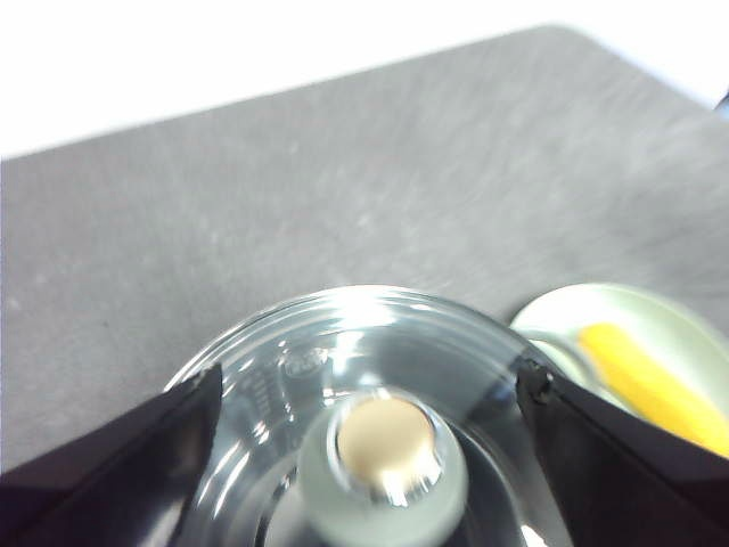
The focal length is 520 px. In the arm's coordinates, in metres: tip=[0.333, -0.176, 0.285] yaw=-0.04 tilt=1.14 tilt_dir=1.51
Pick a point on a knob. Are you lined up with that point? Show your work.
Knob: at (384, 462)
Spot straight below the gripper: (363, 521)
Gap right in the picture ~ 0.007 m
Gap up in the picture ~ 0.014 m
Picture right, in the arm's axes = (cos(yaw), sin(yaw)) = (cos(-0.04), sin(-0.04)) = (0.999, -0.040)
Picture up, in the arm's axes = (-sin(yaw), cos(yaw)) = (0.040, 0.999)
Move = gap right * picture right + gap up * picture up = 0.007 * (0.999, -0.040) + 0.014 * (0.040, 0.999) = (0.008, 0.014) m
Target = tip + move = (0.333, -0.176) + (0.008, 0.014) = (0.341, -0.162) m
Length of the move = sqrt(0.008**2 + 0.014**2) = 0.016 m
Lined up (within 0.02 m)? 0.016 < 0.02, so yes
